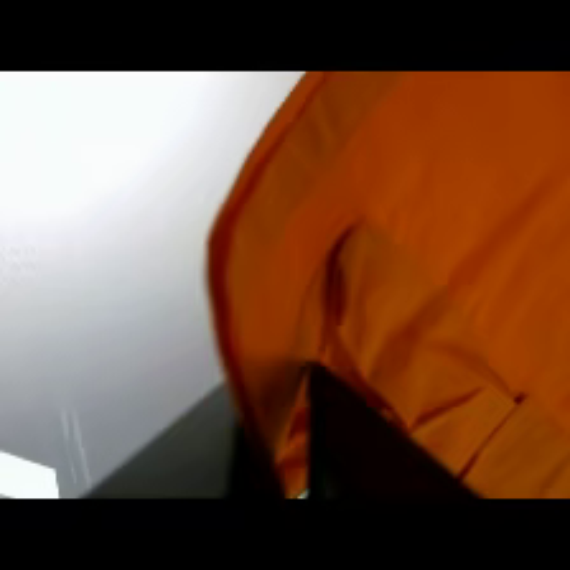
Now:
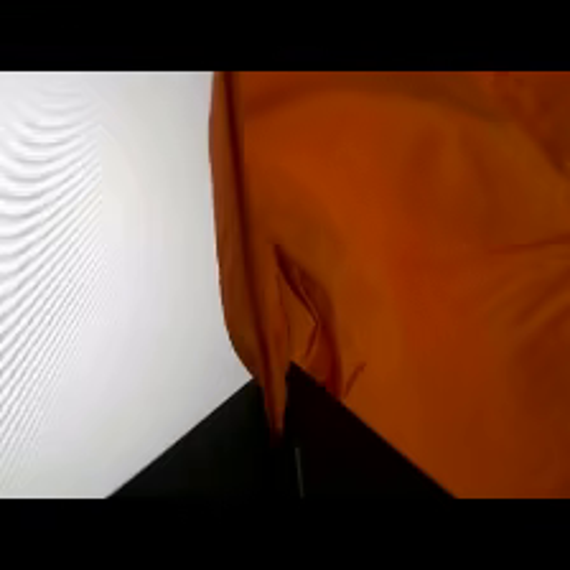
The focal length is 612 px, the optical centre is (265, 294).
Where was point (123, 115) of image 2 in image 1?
out of view
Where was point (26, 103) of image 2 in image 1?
out of view
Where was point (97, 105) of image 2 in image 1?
out of view
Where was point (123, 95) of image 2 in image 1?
out of view
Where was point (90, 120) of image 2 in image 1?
out of view
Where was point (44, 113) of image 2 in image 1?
out of view
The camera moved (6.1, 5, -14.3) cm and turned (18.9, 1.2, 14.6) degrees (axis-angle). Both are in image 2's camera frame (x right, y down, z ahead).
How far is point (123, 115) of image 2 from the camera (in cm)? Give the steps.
Match in image 1: out of view, so can't triangulate
Depth ~ 28.2 cm
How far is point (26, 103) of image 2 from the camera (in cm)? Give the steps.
Match in image 1: out of view, so can't triangulate
Depth ~ 26.1 cm
